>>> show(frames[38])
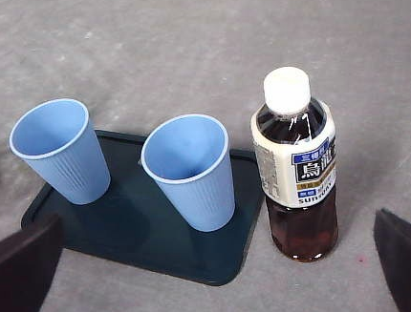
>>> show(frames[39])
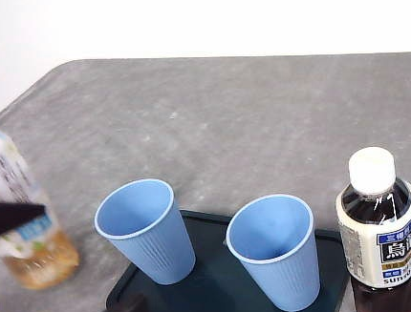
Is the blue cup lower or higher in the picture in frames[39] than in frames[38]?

lower

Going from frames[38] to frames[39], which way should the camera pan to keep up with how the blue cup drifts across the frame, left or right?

right

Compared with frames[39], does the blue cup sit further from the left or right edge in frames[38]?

right

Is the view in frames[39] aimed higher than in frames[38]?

yes

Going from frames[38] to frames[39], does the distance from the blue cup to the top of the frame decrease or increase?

increase

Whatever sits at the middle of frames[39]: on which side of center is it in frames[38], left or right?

left

